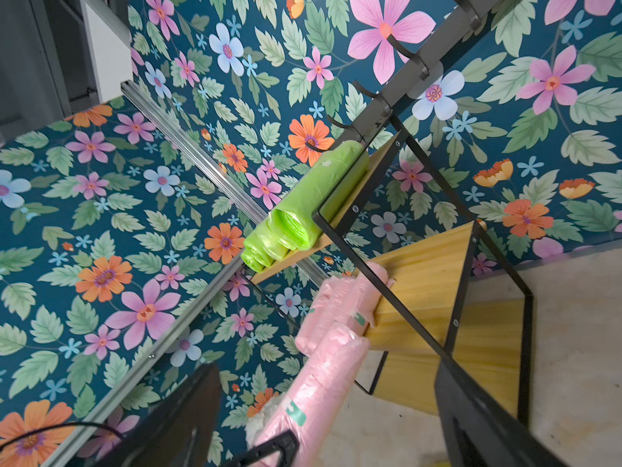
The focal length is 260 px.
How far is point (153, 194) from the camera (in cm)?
71.3
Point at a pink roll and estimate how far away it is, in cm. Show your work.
Position in the image: (314, 397)
Edges: (293, 382), (340, 407)
Apparent size = sqrt((340 - 293)^2 + (407 - 382)^2) = 53 px
Physical size: about 4.8 cm
Distance = focal length * physical size / apparent size = 260 * 4.8 / 53 = 23.5 cm
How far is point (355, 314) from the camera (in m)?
0.379
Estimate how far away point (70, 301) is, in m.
0.555
